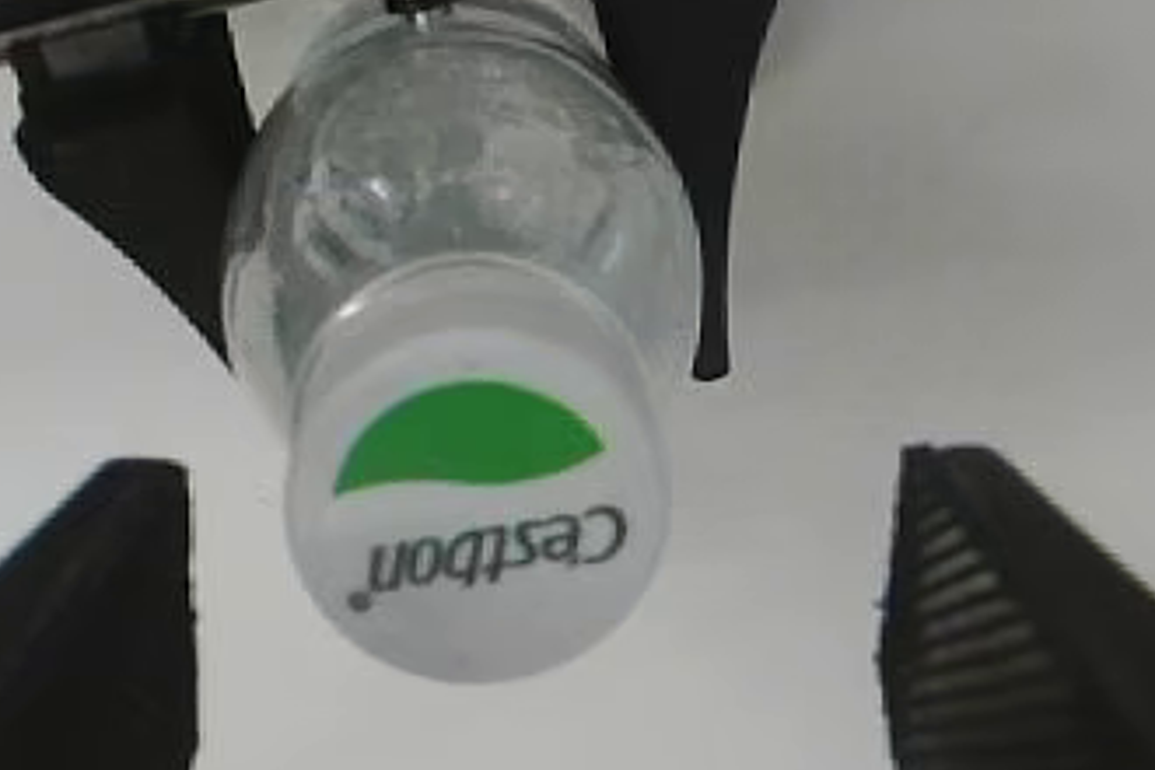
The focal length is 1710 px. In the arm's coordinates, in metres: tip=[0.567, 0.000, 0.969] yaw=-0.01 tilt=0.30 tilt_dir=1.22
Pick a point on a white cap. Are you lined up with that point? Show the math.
White cap: pixel (477, 477)
Going straight down, the gripper lands at: (524, 503)
Error right in the picture ≈ -0.004 m
Error up in the picture ≈ 0.002 m
Picture right, in the arm's axes = (cos(yaw), sin(yaw)) = (cos(-0.01), sin(-0.01)) = (1.000, -0.010)
Picture up, in the arm's axes = (-sin(yaw), cos(yaw)) = (0.010, 1.000)
Move = error right × picture right + error up × picture up = -0.004 × (1.000, -0.010) + 0.002 × (0.010, 1.000) = (-0.004, 0.002) m
Target = tip + move = (0.567, 0.000) + (-0.004, 0.002) = (0.563, 0.002) m
Length of the move = √((-0.004)² + 0.002²) = 0.004 m
Lined up (within 0.02 m)? 0.004 < 0.02, so yes
